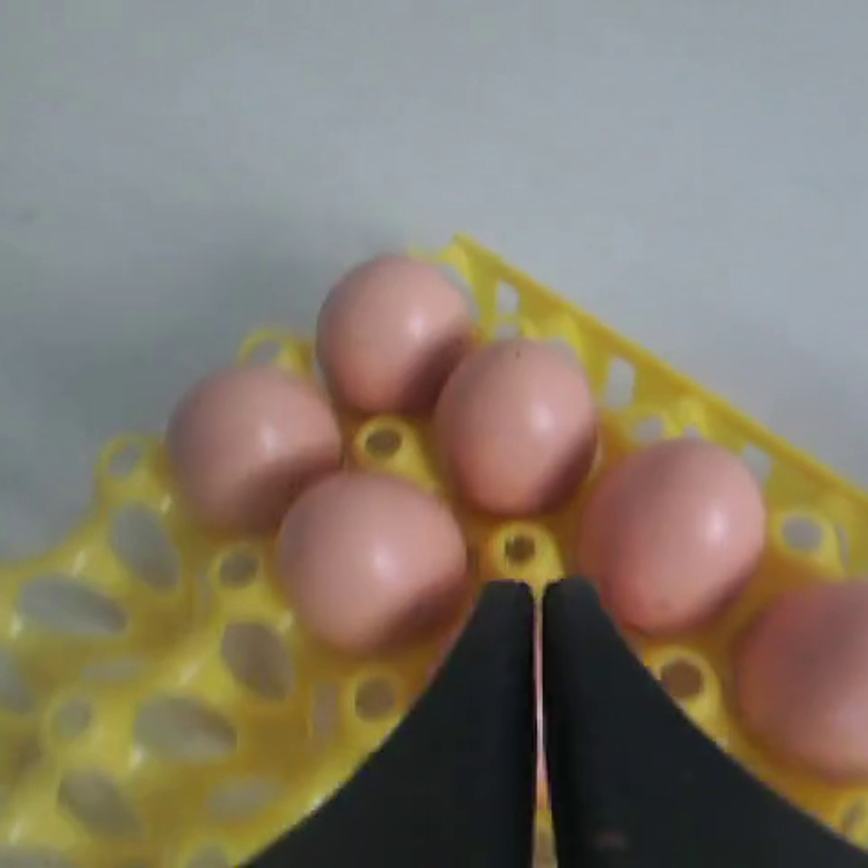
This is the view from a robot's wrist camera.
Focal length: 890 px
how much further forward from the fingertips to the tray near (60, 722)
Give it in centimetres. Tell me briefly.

Still 6 cm.

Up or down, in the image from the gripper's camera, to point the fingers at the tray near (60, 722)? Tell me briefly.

Shift down.

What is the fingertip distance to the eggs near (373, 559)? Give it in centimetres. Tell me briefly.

roughly 7 cm

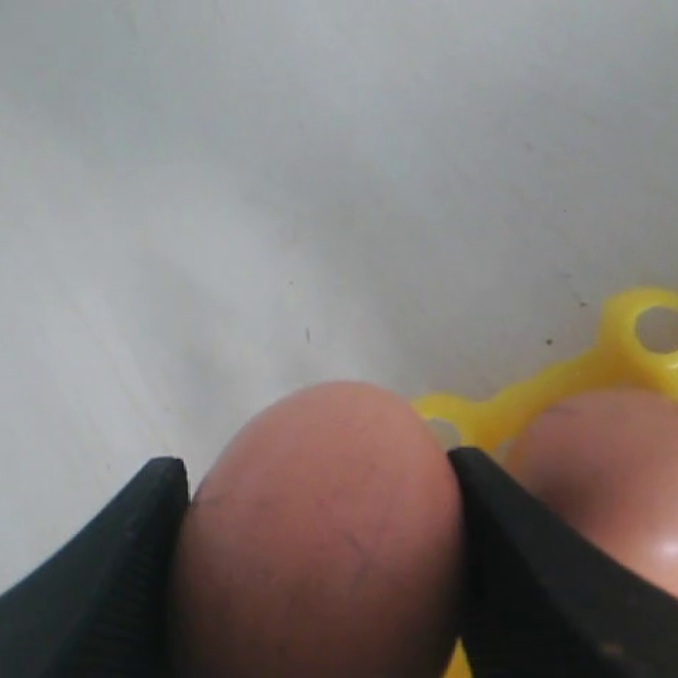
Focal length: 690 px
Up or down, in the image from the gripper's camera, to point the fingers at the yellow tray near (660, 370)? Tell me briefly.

Shift up.

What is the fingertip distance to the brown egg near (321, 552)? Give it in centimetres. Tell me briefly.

roughly 3 cm

